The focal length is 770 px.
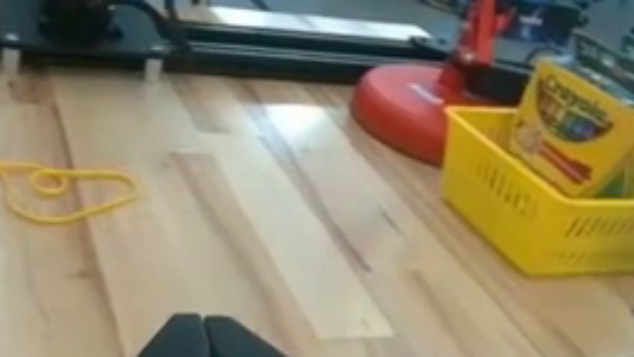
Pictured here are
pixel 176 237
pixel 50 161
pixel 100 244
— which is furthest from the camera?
pixel 50 161

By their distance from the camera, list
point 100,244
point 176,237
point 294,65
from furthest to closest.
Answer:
point 294,65
point 176,237
point 100,244

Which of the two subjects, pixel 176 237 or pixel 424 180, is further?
pixel 424 180

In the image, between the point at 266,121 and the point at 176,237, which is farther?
the point at 266,121

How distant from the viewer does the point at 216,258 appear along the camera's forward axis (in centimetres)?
39.2

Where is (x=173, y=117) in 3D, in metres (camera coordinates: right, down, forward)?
(-0.100, -0.043, 0.530)

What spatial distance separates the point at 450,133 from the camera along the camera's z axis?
1.636 feet

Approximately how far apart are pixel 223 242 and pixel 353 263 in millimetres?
72

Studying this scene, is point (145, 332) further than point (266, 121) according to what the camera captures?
No

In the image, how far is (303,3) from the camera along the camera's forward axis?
11.241 feet

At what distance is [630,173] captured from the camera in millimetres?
462

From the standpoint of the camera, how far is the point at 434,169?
56.4cm

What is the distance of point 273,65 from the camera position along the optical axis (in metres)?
0.64

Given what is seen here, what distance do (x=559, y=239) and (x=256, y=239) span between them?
0.528 feet

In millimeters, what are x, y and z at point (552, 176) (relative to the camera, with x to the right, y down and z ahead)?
(132, -1, 487)

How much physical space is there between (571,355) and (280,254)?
14.9 cm

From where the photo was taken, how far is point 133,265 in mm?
367

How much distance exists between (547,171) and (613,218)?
52mm

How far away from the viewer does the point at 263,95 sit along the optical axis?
60.8 cm

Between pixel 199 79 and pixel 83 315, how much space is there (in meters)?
0.31

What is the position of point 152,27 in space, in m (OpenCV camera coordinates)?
(-0.130, -0.121, 0.602)

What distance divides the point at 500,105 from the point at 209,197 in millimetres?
274

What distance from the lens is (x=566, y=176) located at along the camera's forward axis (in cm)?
47.6
